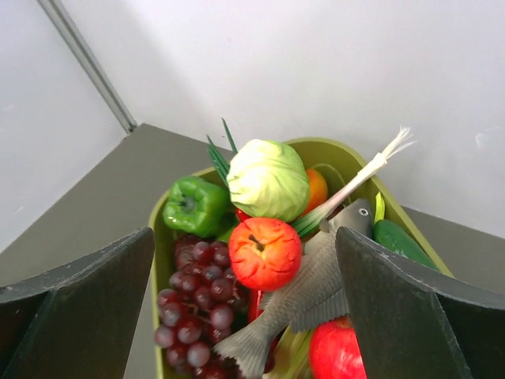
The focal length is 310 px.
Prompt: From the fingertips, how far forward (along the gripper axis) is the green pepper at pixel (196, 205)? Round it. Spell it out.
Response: fourteen centimetres

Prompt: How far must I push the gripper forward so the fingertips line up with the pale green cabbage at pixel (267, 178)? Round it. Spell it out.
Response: fourteen centimetres

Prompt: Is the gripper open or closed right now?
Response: The gripper is open.

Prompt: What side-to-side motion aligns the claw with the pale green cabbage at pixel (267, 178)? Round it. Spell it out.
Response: two centimetres to the right

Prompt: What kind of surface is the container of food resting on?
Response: A plain dark grey surface

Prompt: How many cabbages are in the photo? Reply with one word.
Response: One

